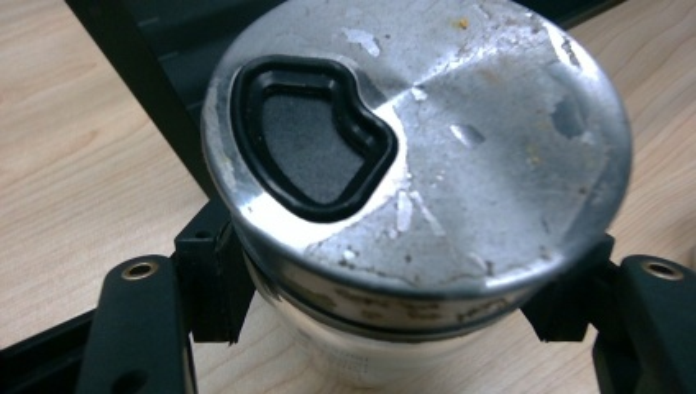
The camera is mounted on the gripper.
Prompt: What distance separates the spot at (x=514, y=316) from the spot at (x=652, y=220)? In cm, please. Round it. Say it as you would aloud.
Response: Eight centimetres.

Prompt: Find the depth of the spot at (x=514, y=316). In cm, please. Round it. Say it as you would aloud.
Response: Thirteen centimetres.

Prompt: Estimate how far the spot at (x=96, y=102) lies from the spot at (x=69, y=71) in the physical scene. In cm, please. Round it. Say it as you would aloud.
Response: Three centimetres.

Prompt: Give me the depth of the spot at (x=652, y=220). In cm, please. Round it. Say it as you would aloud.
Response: Fifteen centimetres.

